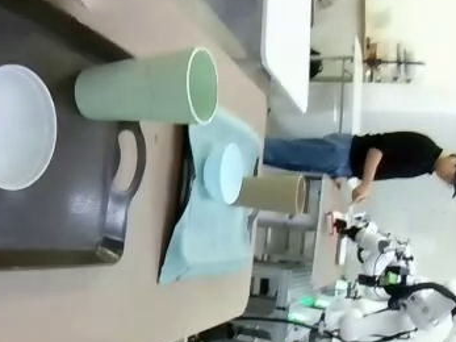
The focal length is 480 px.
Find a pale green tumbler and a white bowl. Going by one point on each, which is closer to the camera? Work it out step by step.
Pale green tumbler: at (168, 87), depth: about 50.0 cm
White bowl: at (5, 119), depth: about 45.0 cm
Depths: 45.0 < 50.0
Closer: white bowl
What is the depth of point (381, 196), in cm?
380.6
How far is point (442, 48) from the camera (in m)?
3.123
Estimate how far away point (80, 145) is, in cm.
62.8
